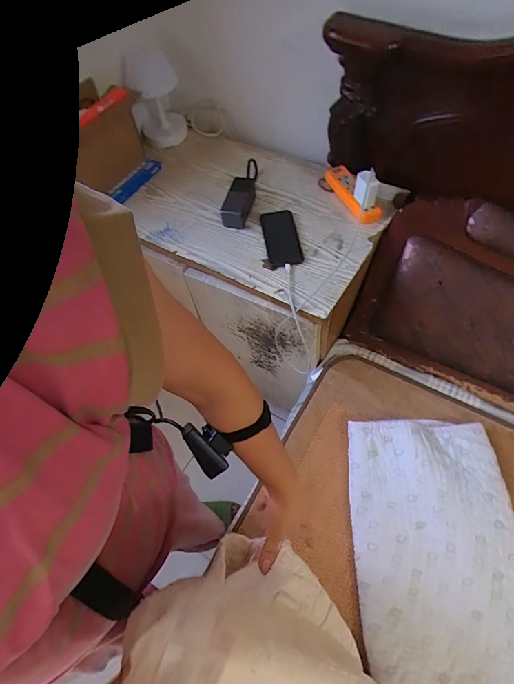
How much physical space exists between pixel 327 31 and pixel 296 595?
3.317 feet

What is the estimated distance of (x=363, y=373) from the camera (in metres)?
0.942

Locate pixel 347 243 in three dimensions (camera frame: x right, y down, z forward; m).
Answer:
(0.209, -0.228, 0.892)

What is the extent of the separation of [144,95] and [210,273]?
571 millimetres

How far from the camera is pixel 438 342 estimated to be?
0.921 m

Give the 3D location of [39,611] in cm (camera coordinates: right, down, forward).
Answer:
(-14.3, 17.7, 25.4)

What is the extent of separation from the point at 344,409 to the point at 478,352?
33.2cm

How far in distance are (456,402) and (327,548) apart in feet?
1.443

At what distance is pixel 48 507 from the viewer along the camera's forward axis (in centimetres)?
24.9

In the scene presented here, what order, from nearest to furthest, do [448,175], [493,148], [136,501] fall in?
[136,501] → [493,148] → [448,175]

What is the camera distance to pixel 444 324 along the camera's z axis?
0.901 m

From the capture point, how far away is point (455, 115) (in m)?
0.838

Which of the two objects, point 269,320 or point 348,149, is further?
point 348,149

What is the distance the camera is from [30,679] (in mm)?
362

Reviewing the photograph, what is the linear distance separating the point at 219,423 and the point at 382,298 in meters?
0.647

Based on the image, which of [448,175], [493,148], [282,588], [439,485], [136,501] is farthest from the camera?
[448,175]

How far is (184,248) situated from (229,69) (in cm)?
57.7

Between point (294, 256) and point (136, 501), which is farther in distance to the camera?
point (294, 256)

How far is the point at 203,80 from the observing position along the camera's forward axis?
3.688 feet

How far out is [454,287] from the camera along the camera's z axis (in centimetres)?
86.8

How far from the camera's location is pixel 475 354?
2.921 feet

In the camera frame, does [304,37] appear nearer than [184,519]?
No

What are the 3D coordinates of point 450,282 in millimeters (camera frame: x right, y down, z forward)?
(436, -134, 870)
